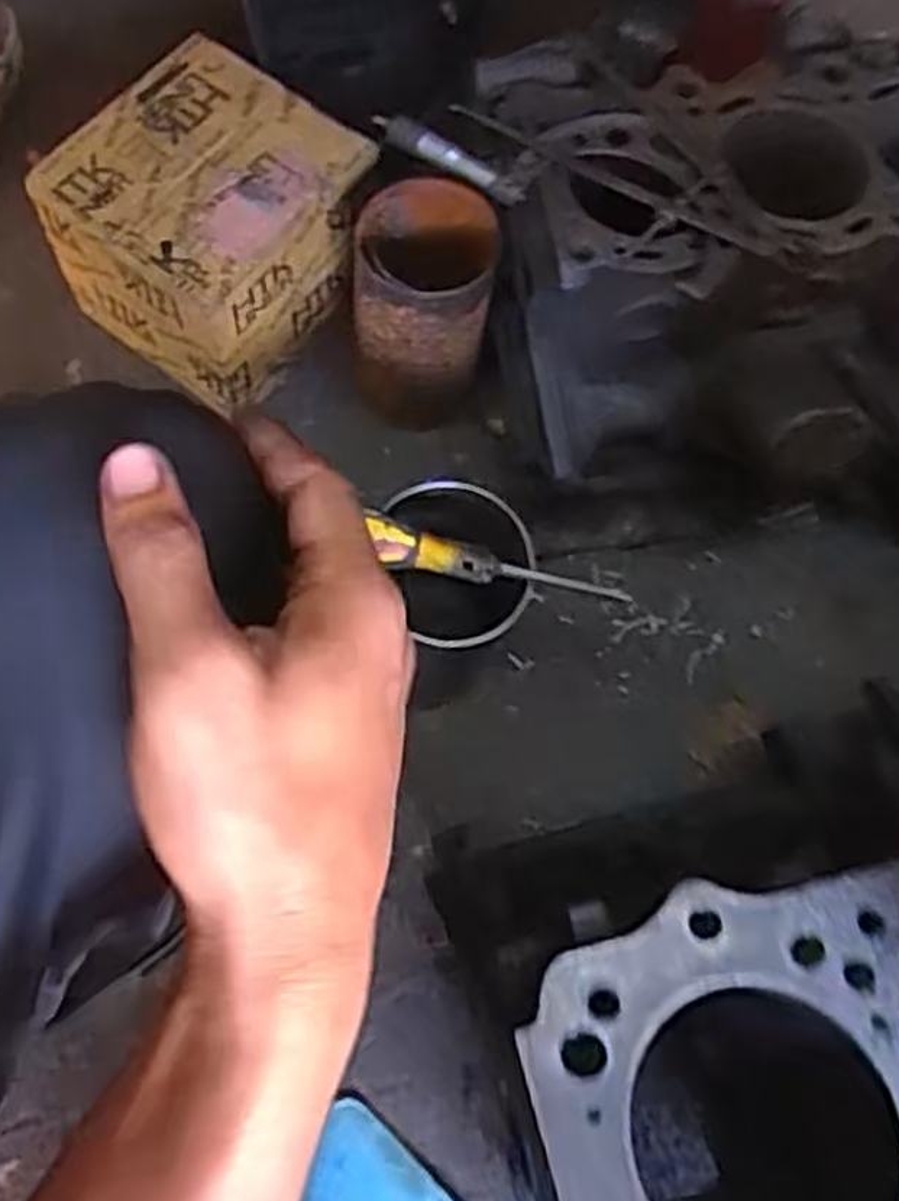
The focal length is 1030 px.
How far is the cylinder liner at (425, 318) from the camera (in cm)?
76.9
